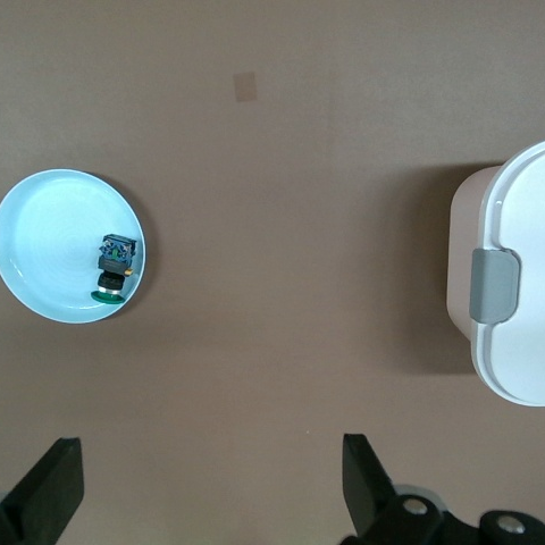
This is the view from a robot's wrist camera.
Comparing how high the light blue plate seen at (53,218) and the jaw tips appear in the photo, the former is higher.
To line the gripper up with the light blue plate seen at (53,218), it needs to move 21.8 cm to the left.
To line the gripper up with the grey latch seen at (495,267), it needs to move 21.8 cm to the right.
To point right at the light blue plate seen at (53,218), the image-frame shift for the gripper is up.
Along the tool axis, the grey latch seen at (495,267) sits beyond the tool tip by 20.2 cm.
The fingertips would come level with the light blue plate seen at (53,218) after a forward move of 37.3 cm.
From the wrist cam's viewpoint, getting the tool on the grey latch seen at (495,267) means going up.
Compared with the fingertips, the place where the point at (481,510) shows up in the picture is lower.
